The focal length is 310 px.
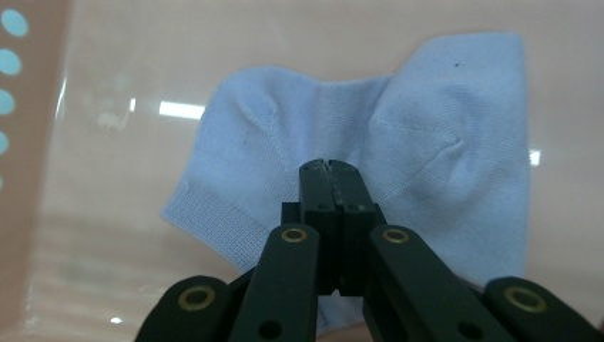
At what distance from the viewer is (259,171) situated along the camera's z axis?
12.9 centimetres

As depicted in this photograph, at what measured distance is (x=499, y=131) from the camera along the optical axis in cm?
10.5

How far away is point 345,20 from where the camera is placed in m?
0.13

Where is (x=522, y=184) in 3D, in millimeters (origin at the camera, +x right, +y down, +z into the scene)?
(77, 5, 107)

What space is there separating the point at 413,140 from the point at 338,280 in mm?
59

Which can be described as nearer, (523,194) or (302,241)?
(302,241)

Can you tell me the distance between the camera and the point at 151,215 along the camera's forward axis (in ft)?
0.49

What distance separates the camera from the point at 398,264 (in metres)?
0.06

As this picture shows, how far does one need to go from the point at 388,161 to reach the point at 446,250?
0.04 metres

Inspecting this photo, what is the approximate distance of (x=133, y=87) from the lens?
0.475ft

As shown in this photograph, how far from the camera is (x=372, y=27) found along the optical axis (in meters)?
0.13

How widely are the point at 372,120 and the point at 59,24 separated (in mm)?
144

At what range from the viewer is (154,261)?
14.7 cm

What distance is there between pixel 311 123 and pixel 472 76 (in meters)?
0.06

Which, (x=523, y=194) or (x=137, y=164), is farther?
(x=137, y=164)

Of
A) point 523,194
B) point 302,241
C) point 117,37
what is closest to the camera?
point 302,241

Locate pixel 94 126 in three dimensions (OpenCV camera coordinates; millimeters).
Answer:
(-98, -21, 146)

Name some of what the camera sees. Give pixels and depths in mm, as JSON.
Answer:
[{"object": "pale blue sock", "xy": [399, 143], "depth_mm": 115}]
